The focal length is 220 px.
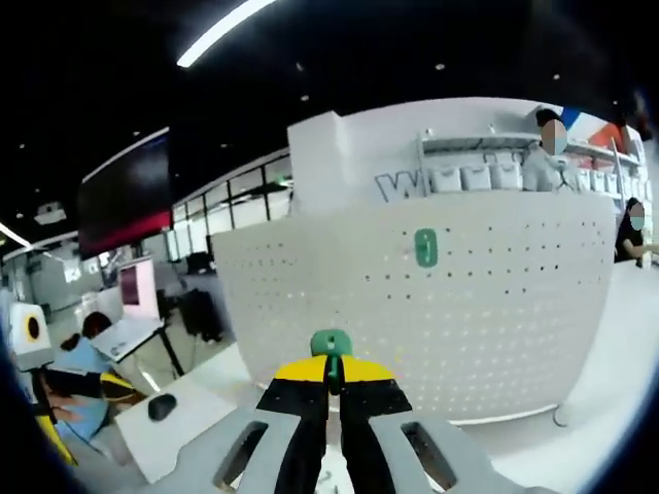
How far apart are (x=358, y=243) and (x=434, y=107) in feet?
9.422

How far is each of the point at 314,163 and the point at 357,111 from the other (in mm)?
973

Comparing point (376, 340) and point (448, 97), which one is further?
point (448, 97)

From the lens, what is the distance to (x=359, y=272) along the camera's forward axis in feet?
0.909

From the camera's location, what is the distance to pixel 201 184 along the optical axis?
4.457 meters

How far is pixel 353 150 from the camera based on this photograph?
2.664 m

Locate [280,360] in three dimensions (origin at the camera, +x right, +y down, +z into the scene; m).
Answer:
(-0.104, 0.207, 0.384)

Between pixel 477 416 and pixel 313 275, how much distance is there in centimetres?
37.7

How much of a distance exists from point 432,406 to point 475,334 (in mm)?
151

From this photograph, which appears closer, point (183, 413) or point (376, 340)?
point (376, 340)

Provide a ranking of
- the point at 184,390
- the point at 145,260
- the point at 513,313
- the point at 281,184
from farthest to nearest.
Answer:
the point at 281,184
the point at 145,260
the point at 184,390
the point at 513,313

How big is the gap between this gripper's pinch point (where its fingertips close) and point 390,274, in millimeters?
149

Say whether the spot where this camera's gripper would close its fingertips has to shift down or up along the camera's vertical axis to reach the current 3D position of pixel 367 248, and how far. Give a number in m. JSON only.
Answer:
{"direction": "up", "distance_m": 0.063}

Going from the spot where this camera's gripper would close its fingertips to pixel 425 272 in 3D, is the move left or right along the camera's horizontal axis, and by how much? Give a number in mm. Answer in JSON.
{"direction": "right", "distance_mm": 97}

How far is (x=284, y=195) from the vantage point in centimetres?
377.3

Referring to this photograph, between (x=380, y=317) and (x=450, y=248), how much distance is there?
0.415ft

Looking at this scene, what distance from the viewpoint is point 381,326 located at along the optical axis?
0.915 ft

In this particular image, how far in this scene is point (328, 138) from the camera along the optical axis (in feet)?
8.351

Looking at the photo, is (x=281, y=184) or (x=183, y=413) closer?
(x=183, y=413)

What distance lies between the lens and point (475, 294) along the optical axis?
219 millimetres

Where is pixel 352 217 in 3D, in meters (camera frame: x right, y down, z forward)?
(0.023, -0.046, 0.267)

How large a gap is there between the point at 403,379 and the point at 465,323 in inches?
5.09

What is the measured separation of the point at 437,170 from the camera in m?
1.750

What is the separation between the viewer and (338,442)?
27.4 cm

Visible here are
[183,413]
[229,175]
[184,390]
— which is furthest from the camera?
[229,175]

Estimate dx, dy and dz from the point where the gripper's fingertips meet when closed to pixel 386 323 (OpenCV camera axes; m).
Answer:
(0.059, 0.036, 0.147)

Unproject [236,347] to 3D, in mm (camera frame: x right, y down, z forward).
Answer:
(-329, 312, 640)
